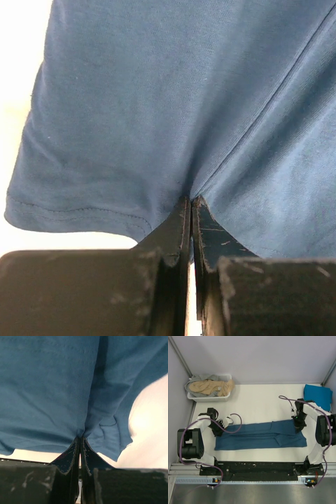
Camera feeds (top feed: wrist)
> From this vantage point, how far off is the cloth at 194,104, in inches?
4.9
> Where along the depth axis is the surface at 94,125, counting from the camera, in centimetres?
12.9
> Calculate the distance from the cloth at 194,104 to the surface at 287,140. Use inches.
1.9
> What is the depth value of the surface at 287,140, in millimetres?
128
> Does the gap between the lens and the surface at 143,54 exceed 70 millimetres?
Yes.
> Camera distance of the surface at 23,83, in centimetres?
12.3
